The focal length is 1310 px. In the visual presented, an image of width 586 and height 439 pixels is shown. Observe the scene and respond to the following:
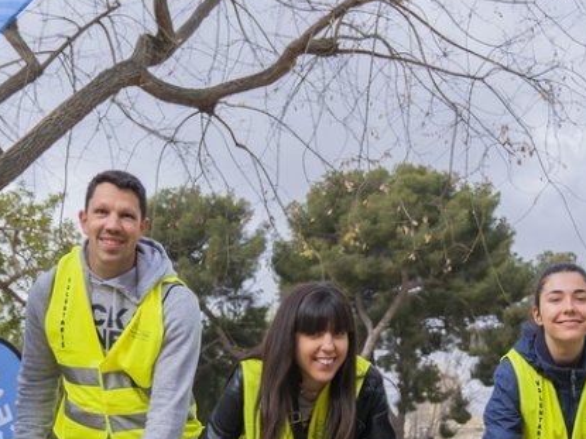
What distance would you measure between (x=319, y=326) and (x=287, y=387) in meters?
0.29

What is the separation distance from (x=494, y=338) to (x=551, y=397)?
103 feet

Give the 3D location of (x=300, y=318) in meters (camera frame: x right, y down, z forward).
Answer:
(0.03, 0.37, 4.91)

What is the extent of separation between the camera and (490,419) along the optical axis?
4.89 metres

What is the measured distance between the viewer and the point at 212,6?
12.0 m

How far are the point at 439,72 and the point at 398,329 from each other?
27.0 metres

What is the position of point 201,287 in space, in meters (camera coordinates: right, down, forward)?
(-1.92, 1.45, 28.15)

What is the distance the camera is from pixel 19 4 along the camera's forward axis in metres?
4.57

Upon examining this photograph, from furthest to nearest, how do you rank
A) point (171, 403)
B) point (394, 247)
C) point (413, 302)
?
point (413, 302) → point (394, 247) → point (171, 403)

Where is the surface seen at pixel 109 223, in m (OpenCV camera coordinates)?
(-0.66, 0.02, 4.83)

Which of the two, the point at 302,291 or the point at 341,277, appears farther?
the point at 341,277

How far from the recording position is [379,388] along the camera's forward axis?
5.19 meters

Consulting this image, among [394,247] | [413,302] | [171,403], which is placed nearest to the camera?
[171,403]

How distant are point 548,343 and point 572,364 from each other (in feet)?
0.43

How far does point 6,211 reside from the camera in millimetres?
20418

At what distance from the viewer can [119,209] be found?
484cm

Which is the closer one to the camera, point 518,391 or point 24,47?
point 518,391

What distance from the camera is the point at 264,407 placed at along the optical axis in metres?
4.96

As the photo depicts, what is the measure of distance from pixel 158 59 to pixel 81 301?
702 cm

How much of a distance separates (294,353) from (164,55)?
282 inches

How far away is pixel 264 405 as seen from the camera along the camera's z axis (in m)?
4.96

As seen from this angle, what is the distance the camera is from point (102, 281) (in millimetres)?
4954

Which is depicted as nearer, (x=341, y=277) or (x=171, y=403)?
(x=171, y=403)
